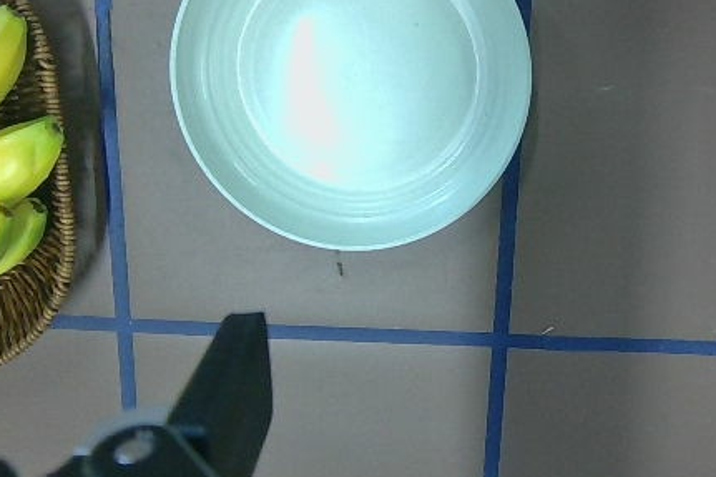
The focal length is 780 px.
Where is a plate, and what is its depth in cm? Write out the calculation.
Pixel: (353, 60)
Opposite edges: (182, 127), (519, 14)
Apparent size = √((519 − 182)² + (127 − 14)²) = 355 px
True size ≈ 19.7 cm
Depth = focal length × true size / apparent size = 780 × 19.7 / 355 = 43.3 cm
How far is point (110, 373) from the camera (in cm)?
50.6
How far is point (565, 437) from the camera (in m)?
0.513
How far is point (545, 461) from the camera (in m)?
0.517
